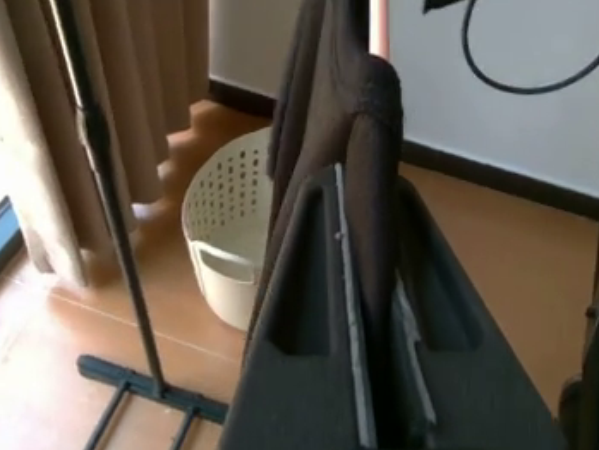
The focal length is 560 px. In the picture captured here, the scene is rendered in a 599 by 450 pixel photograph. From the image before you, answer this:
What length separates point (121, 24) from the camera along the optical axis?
1.08 metres

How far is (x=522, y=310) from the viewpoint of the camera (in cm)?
147.7

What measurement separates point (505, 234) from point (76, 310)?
3.935 ft

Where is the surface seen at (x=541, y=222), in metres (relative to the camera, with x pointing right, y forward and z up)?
(0.744, 1.684, 0.009)

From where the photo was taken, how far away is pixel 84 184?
1182 mm

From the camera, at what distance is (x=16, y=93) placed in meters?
0.87

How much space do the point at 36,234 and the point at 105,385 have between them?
14.52 inches

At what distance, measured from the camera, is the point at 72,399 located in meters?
1.25

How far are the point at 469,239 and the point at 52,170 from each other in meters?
1.12

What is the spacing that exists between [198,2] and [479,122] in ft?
2.86

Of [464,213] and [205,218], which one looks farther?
[464,213]

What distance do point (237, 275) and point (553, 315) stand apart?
2.946 feet

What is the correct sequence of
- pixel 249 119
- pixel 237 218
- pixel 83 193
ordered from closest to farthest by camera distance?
pixel 83 193, pixel 237 218, pixel 249 119

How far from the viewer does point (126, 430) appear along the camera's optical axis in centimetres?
121.5

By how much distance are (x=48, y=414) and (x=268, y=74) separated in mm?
1117

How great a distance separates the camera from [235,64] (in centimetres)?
176.4

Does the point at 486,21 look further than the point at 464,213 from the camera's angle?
No

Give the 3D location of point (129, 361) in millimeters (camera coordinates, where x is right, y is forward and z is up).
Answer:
(-391, 1311, -315)

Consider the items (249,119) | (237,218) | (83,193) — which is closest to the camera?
(83,193)

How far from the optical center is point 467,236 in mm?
1625

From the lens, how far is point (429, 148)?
5.645ft

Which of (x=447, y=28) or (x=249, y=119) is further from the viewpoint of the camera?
(x=249, y=119)

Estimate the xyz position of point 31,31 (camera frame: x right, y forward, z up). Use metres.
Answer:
(-0.410, 0.858, 0.298)
